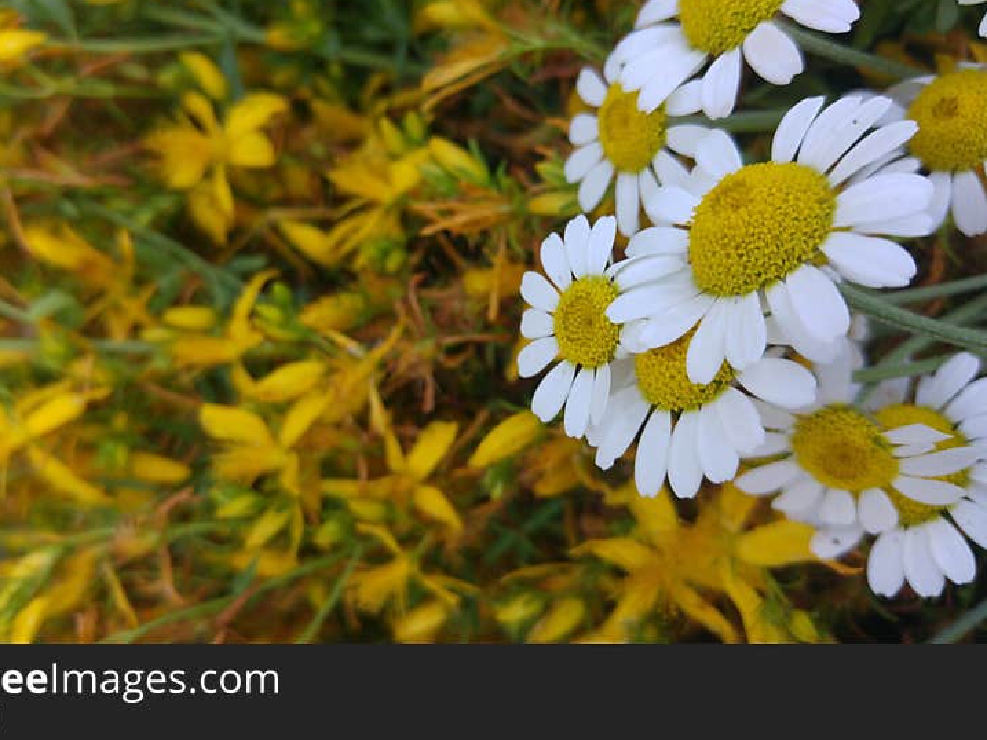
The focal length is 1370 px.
Could you tell me how far apart the yellow disc floret located at x=759, y=227 and the white petal located at x=883, y=198 really are? Reply in plain English.
Answer: That's roughly 0.8 centimetres.
Could you tell me how far apart the yellow flower located at x=215, y=153 and the white daisy flower located at x=772, y=240 really are? Reply in plain English.
Answer: That's roughly 7.1 centimetres.
Could you tell me how far apart the yellow petal located at x=777, y=543 and the spot at pixel x=777, y=268 really are? Reply in plain English.
Answer: That's roughly 3.3 centimetres.
